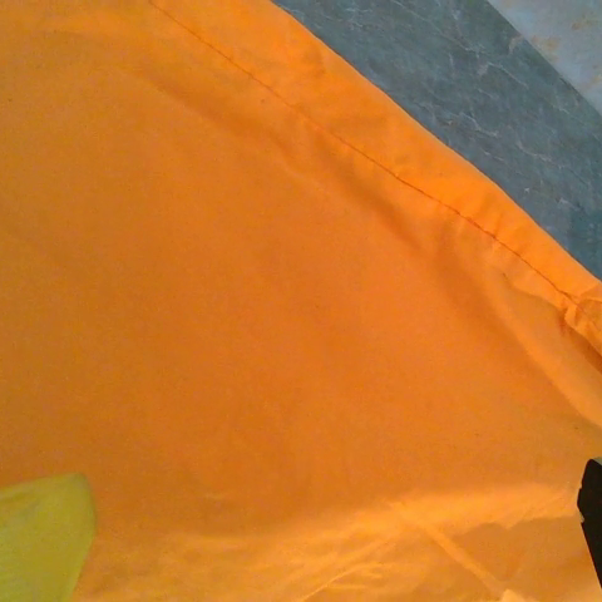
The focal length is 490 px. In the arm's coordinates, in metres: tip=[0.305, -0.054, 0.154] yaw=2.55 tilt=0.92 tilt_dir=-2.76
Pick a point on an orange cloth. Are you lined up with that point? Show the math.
Orange cloth: pixel (231, 297)
Spot straight below the gripper: (147, 460)
Offset right in the picture ≈ 0.034 m
Offset up in the picture ≈ 0.073 m
Picture right, in the arm's axes = (cos(yaw), sin(yaw)) = (cos(2.55), sin(2.55)) = (-0.830, 0.558)
Picture up, in the arm's axes = (-sin(yaw), cos(yaw)) = (-0.558, -0.830)
Move = offset right * picture right + offset up * picture up = 0.034 * (-0.830, 0.558) + 0.073 * (-0.558, -0.830) = (-0.069, -0.042) m
New position = tip + move = (0.305, -0.054) + (-0.069, -0.042) = (0.236, -0.096) m
Length of the move = sqrt((-0.069)^2 + (-0.042)^2) = 0.081 m
Lined up (within 0.02 m)? 0.081 >= 0.02, so no
